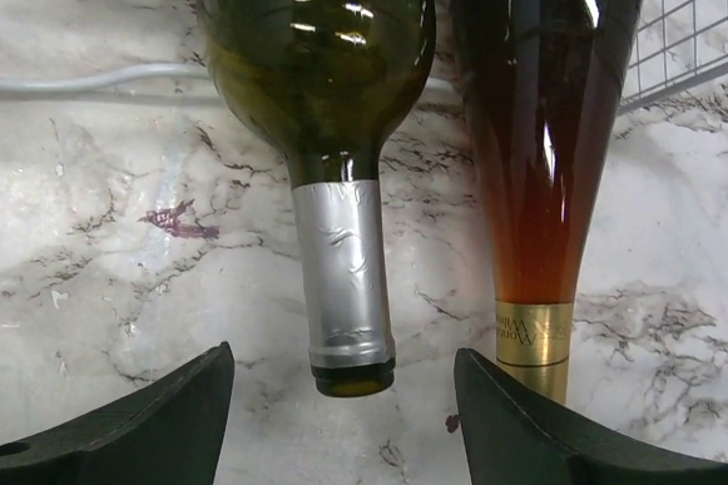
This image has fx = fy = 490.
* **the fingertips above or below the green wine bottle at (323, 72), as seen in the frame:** below
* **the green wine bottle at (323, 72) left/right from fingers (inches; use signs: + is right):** -0.2
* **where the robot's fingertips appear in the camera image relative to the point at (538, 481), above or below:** above
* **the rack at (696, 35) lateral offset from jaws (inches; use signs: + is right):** 7.3
